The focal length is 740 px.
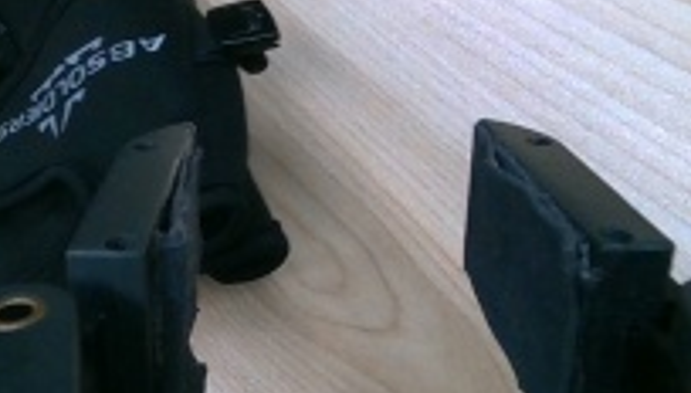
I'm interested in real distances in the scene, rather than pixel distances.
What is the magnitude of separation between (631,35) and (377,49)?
0.06 metres

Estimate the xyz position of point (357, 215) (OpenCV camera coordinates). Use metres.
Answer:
(0.002, 0.004, 0.167)

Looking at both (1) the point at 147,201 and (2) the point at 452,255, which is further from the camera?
(2) the point at 452,255

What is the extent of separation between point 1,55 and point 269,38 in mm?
63

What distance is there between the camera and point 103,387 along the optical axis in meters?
0.07

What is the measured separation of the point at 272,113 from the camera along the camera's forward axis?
6.95 inches

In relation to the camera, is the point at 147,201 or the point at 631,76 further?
the point at 631,76

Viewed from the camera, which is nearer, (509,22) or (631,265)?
(631,265)

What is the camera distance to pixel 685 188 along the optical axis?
160 millimetres

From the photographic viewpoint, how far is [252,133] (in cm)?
17.6

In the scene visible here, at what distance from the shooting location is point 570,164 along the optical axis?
0.09 metres

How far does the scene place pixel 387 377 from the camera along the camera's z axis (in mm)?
156

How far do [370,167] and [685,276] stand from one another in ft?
0.22

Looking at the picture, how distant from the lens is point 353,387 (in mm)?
156

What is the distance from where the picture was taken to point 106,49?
154mm

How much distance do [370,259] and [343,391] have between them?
28 millimetres

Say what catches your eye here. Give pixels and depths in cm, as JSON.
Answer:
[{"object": "glove", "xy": [66, 62], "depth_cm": 15.4}]

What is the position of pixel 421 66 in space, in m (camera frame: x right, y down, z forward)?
(0.018, -0.031, 0.175)
